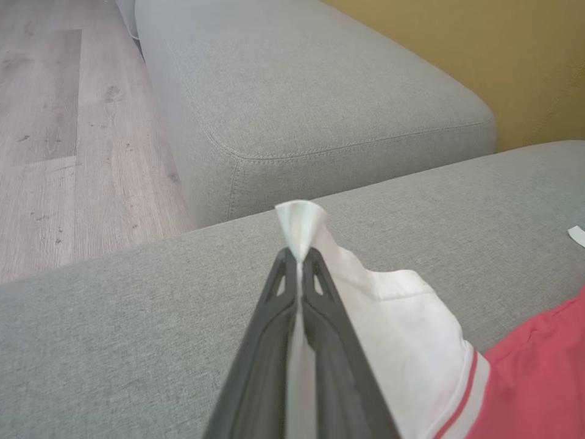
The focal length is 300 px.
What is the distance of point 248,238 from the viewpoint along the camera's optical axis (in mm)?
244

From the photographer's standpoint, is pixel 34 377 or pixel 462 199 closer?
pixel 34 377

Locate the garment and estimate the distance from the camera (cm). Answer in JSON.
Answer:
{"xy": [577, 366], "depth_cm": 16.7}

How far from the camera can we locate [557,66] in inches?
19.68

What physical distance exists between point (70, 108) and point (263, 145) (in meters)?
1.014

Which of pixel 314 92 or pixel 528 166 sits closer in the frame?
pixel 528 166

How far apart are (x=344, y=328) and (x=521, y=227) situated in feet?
0.897

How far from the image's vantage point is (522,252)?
0.783ft

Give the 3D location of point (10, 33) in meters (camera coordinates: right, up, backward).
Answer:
(-1.446, 0.957, -1.491)

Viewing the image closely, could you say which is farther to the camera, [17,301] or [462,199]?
[462,199]

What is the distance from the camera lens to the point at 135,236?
686 millimetres

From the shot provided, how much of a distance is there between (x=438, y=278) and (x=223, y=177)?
28.5 centimetres

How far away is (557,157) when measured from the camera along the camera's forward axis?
39.5 centimetres

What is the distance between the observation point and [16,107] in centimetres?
101.2

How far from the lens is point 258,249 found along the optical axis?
0.769 ft

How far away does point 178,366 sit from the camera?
0.163 meters

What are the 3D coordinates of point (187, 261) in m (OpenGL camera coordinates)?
(-0.079, -0.032, -0.223)

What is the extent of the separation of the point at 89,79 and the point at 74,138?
0.428m
